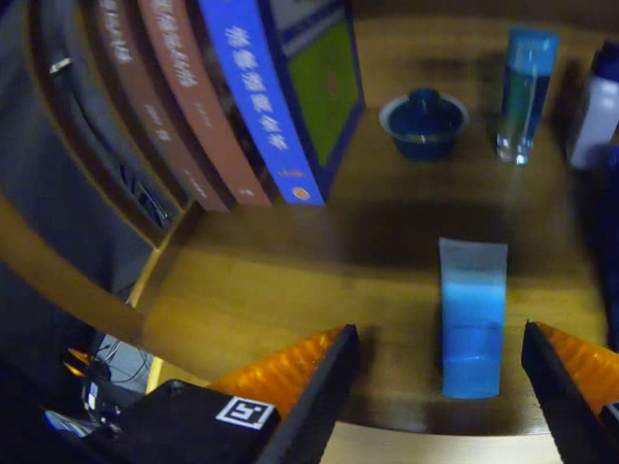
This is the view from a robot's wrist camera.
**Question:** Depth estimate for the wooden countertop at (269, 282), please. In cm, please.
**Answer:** 26.1 centimetres

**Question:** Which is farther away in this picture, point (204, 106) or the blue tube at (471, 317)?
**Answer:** point (204, 106)

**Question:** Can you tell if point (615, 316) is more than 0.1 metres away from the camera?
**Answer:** yes

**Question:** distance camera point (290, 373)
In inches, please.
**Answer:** 4.6 inches

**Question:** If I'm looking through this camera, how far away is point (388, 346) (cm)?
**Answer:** 20.2 centimetres

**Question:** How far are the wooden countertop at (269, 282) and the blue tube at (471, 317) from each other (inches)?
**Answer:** 5.9 inches

